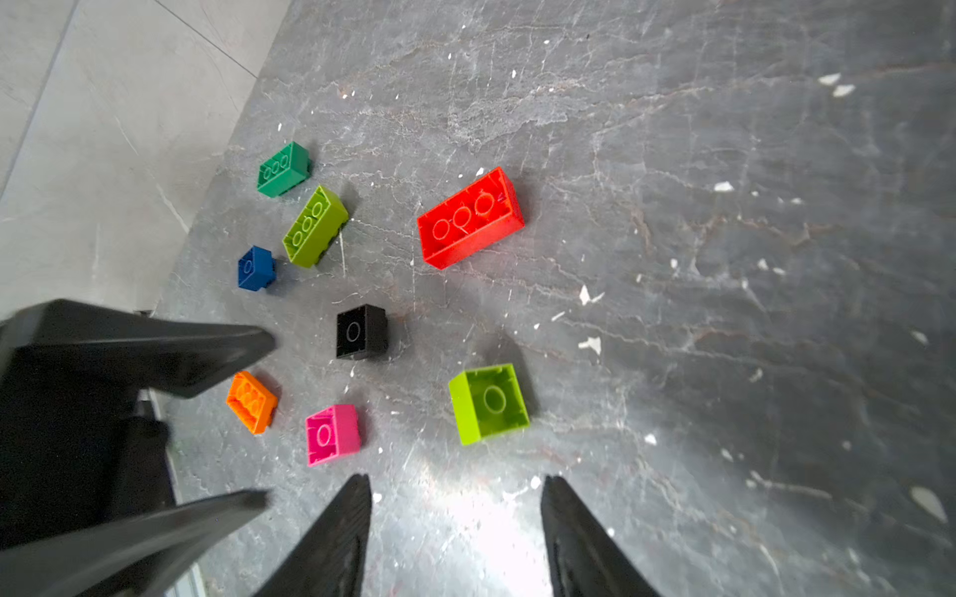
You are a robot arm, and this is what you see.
Prompt: Were the photo printed and hung upside down on a wall, which of the pink brick located at <331, 433> or the black brick located at <361, 331> would be seen nearer the ceiling?
(A) the black brick (B) the pink brick
Response: B

Prompt: Are both of these false from the camera's view: 'the black brick located at <361, 331> is right of the gripper' and 'the gripper is left of the black brick located at <361, 331>'?
(A) no (B) yes
Response: B

